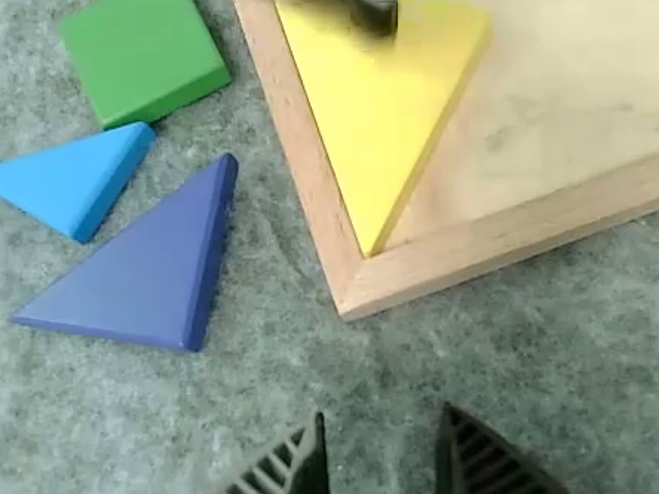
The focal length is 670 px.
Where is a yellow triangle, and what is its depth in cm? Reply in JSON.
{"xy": [376, 104], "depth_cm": 14.7}
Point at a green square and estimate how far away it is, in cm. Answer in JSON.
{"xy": [143, 46], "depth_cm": 16.0}
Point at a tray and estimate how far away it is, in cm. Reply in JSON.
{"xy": [591, 205], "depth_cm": 13.8}
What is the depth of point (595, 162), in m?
0.143
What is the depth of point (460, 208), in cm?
14.6
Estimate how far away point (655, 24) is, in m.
0.146
